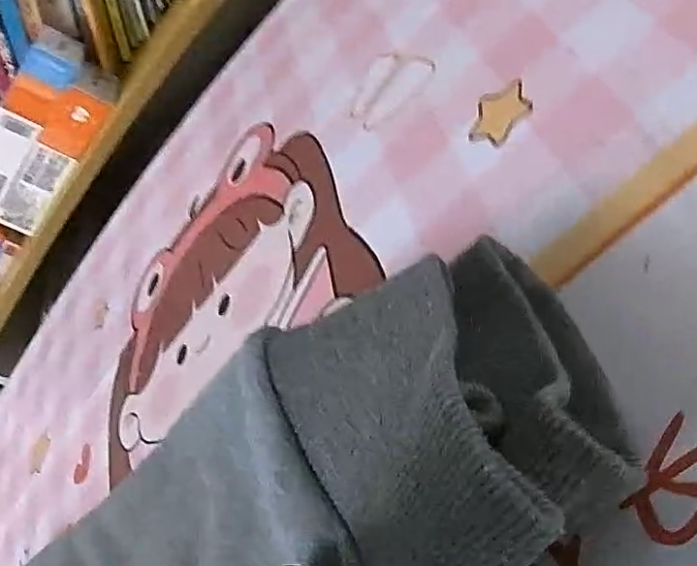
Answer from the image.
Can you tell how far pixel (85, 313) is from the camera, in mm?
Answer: About 495 mm.
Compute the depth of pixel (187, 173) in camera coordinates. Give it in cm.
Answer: Estimated at 43.7 cm.
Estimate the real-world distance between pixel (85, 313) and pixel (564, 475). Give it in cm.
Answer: roughly 43.5 cm
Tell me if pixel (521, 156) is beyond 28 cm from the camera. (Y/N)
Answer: N
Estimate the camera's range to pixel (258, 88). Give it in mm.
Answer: Looks like 404 mm.
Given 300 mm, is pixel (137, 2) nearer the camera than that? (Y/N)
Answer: N
